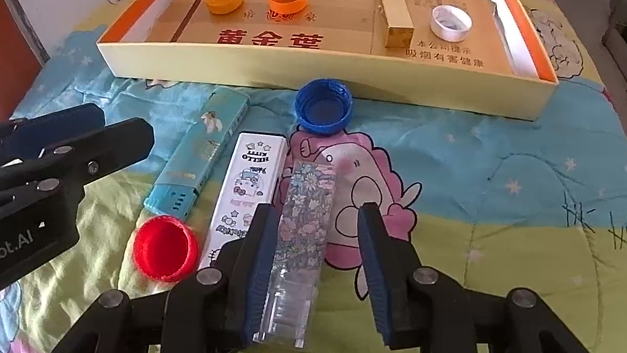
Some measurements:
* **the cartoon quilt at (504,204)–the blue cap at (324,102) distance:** 4.4 in
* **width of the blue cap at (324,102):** 1.2 in
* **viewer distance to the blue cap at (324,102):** 7.2 in
